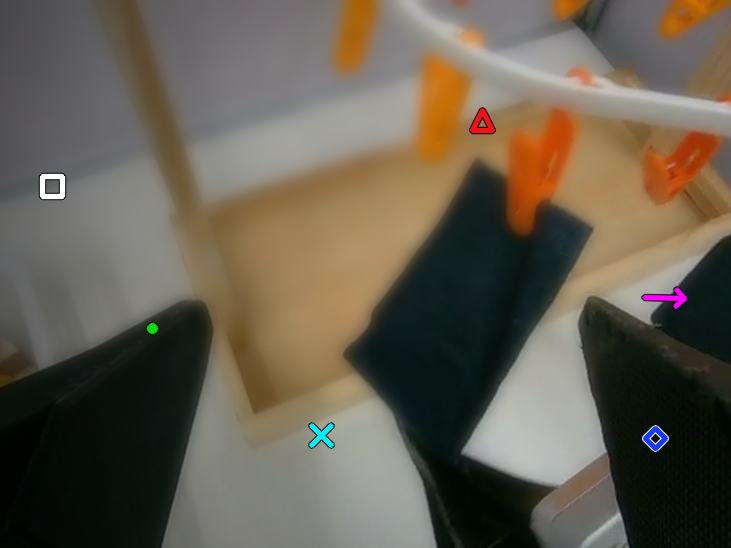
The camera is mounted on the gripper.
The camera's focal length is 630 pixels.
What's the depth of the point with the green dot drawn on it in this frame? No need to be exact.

Approximately 123 millimeters.

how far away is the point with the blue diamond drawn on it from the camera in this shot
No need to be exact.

Its depth is about 105 millimeters.

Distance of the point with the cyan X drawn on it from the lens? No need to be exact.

It's about 596 millimeters away.

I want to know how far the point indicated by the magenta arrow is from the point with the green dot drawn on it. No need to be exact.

Approximately 424 millimeters.

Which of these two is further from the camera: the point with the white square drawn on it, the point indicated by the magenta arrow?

The point with the white square drawn on it is more distant.

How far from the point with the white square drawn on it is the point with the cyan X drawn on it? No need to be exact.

Roughly 412 millimeters in a straight line.

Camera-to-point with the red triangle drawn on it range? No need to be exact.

It's roughly 708 millimeters from the lens.

